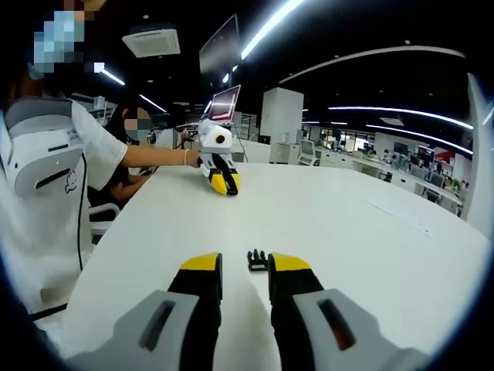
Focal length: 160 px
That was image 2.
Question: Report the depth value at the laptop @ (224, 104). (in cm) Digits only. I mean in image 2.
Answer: 94.2

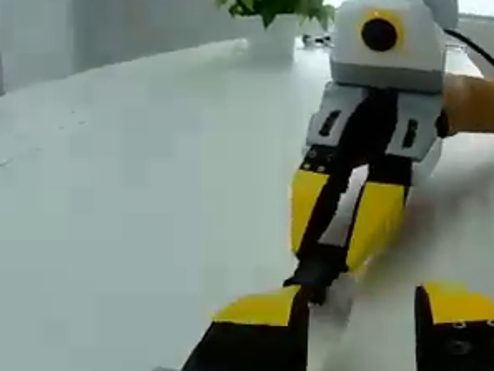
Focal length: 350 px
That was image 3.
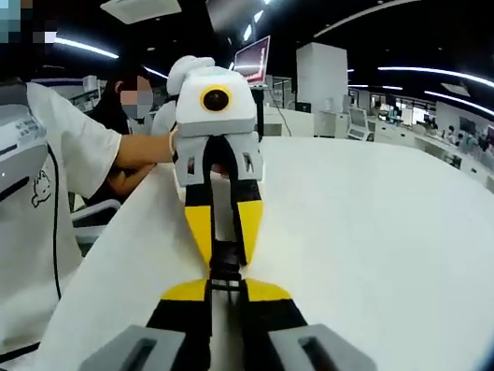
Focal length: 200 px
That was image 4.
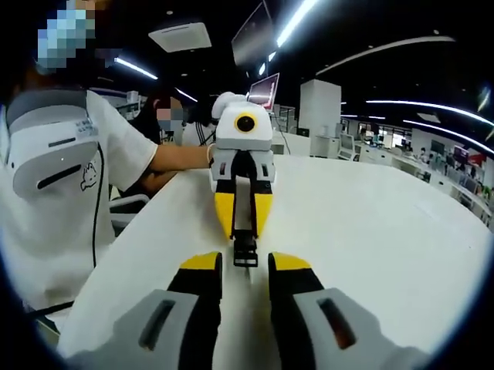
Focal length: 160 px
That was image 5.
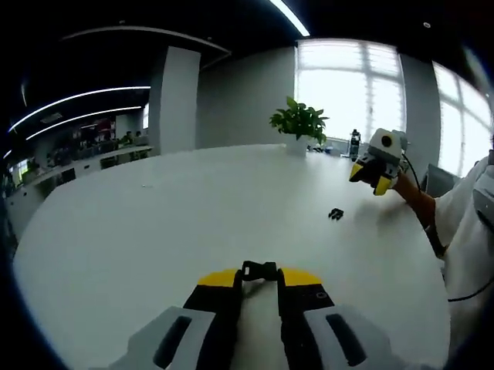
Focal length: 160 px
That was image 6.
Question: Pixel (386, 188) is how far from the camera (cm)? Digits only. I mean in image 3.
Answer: 17.6

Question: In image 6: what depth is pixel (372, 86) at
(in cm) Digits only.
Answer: 150.7

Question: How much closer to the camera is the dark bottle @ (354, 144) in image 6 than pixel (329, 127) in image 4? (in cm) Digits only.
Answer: 280.1

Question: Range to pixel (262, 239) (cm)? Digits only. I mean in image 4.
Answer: 17.9

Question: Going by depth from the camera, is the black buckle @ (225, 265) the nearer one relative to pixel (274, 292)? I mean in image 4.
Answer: No

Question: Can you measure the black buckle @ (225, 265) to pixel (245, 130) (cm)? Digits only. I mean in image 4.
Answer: 13.4

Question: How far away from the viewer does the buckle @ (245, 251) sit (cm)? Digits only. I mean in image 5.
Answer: 13.2

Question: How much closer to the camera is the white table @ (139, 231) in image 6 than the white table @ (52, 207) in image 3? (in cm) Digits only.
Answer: 9.7

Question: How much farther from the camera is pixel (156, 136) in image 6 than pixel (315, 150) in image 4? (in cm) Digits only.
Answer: 190.5

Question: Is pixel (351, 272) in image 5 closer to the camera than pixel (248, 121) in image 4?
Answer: Yes

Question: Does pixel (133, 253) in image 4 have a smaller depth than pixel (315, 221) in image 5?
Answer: Yes

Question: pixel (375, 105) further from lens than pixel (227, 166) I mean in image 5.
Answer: Yes

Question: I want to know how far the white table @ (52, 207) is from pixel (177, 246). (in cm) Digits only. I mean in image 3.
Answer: 13.9

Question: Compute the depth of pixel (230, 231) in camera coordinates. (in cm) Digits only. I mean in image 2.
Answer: 21.7

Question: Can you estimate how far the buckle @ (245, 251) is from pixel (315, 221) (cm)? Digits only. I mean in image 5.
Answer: 12.5

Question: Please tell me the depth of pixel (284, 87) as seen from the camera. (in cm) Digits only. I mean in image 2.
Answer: 442.2

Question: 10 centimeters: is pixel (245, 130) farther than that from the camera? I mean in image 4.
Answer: Yes

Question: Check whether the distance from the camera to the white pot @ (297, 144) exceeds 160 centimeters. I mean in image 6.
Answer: No

